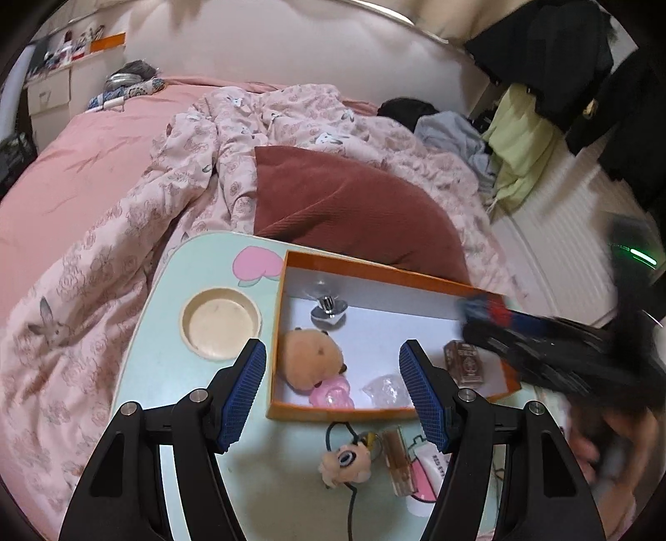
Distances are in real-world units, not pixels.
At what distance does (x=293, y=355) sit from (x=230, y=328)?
76 millimetres

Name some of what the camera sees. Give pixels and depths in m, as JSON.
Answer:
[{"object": "desk", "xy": [167, 366], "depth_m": 0.173}, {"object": "charm", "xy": [346, 460], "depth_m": 0.146}]

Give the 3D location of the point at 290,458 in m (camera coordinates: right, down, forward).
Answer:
(-0.034, 0.148, 0.161)

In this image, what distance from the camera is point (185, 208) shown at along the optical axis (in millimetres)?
409

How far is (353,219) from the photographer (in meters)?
0.31

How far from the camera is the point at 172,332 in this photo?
0.637ft

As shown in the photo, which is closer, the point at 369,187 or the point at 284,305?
the point at 284,305

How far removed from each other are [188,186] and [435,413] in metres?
0.47

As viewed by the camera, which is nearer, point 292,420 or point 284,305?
point 292,420

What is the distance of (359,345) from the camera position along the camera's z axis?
0.813ft

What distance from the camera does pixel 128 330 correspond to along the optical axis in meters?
0.24

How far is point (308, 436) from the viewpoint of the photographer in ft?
0.58

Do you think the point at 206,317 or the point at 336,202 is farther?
the point at 336,202

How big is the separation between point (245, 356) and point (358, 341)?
0.560 ft

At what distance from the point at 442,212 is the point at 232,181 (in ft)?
1.24

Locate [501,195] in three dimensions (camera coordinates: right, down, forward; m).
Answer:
(0.648, -0.292, 0.802)

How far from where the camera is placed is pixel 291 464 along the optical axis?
0.518 ft

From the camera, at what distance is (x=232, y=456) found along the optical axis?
148mm
